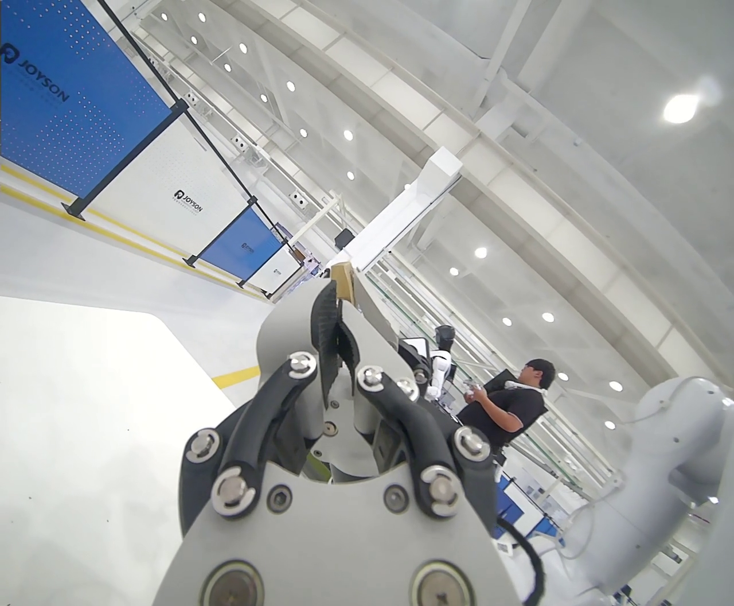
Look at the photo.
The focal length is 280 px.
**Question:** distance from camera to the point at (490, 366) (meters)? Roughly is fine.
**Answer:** ~7.21 m

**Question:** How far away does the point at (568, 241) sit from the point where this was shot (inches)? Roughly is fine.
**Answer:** ~218 in

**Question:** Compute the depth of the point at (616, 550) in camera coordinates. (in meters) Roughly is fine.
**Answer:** ~0.45 m

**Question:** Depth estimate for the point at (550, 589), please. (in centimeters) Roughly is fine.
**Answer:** ~48 cm

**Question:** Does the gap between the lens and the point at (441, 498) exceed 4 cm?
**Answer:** yes

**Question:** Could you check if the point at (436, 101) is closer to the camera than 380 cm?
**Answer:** no

